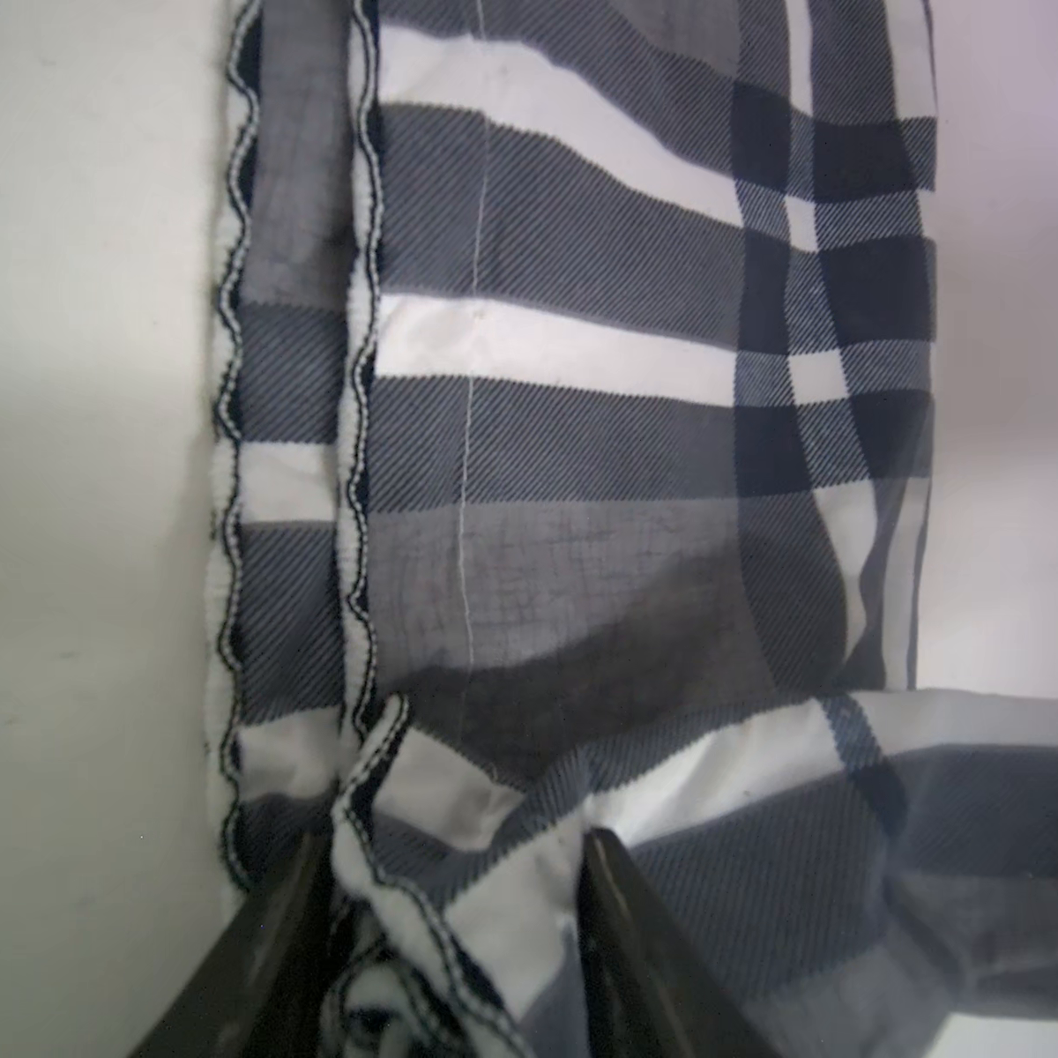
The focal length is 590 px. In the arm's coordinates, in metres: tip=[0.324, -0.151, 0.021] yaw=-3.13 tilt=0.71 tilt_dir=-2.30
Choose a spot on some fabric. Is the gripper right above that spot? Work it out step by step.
Fabric: pixel (578, 292)
Where the gripper would land: (457, 857)
Gap right in the image ≈ 0.033 m
Gap up in the image ≈ 0.096 m
Image right, in the arm's axes = (cos(yaw), sin(yaw)) = (cos(-3.13), sin(-3.13)) = (-1.000, -0.012)
Image up, in the arm's axes = (-sin(yaw), cos(yaw)) = (0.012, -1.000)
Move = gap right × image right + gap up × image up = 0.033 × (-1.000, -0.012) + 0.096 × (0.012, -1.000) = (-0.032, -0.096) m
New position = tip + move = (0.324, -0.151) + (-0.032, -0.096) = (0.292, -0.247) m
Distance to move = √((-0.032)² + (-0.096)²) = 0.101 m
Lined up (within 0.02 m)? 0.101 ≥ 0.02, so no
